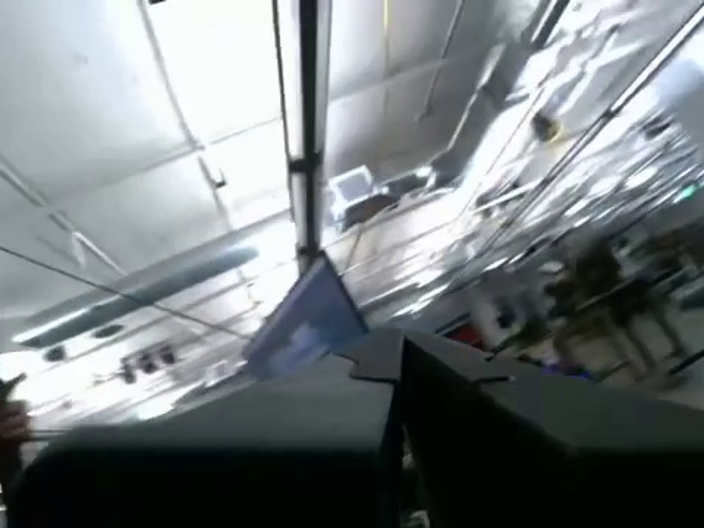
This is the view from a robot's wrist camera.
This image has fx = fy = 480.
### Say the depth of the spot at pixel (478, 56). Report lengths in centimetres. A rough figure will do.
Roughly 307 cm from the viewpoint.

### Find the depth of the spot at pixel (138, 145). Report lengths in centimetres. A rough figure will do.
Looks like 240 cm.

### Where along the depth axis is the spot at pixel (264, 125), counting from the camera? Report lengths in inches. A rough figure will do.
Roughly 105 in from the viewpoint.

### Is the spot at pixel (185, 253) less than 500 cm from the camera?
Yes.

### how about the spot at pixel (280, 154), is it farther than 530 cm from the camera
No.

